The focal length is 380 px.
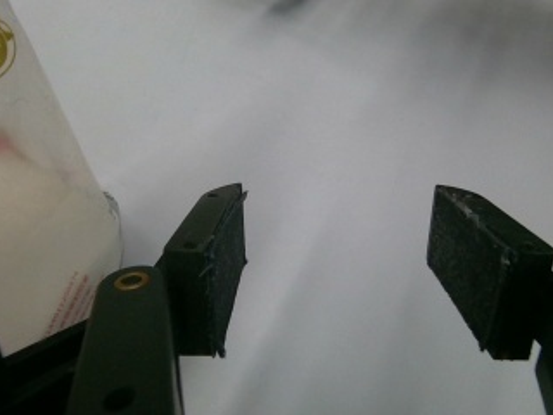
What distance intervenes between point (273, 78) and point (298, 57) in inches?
1.06

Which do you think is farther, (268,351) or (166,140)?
(166,140)

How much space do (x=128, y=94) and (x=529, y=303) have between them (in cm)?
23.1

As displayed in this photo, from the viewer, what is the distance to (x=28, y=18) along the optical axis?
0.825ft

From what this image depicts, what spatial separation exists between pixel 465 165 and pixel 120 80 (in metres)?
0.224

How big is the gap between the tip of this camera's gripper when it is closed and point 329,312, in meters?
0.087

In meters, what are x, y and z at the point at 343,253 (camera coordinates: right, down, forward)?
(0.036, 0.025, 0.200)

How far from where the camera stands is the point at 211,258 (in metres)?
0.076

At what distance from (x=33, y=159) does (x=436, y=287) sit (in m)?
0.186

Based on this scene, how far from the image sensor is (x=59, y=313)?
116 mm

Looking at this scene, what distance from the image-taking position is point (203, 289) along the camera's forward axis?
7.5 cm

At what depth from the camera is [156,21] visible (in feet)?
0.859

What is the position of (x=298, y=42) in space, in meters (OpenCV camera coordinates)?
(0.016, -0.118, 0.266)

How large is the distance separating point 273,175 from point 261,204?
2.0 centimetres

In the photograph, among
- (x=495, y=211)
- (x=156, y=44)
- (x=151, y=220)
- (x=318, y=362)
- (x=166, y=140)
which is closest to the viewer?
(x=495, y=211)

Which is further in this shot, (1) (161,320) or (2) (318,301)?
(2) (318,301)

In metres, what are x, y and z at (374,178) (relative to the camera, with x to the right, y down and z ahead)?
(0.059, -0.017, 0.222)

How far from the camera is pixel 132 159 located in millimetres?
213

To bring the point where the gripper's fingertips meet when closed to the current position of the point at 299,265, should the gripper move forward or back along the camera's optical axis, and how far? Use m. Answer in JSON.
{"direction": "forward", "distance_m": 0.083}

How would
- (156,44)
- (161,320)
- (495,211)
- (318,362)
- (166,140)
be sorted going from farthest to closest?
(156,44) → (166,140) → (318,362) → (495,211) → (161,320)

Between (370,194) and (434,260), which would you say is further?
(370,194)

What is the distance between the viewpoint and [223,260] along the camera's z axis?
8.5cm

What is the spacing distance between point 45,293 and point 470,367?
0.606 ft

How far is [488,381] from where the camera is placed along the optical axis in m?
0.177

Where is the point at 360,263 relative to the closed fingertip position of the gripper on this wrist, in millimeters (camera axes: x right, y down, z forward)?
(27, 24, 86)

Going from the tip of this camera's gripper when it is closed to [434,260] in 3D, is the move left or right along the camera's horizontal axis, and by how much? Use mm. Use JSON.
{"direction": "right", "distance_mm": 27}

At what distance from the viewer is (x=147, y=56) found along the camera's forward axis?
24.7 cm
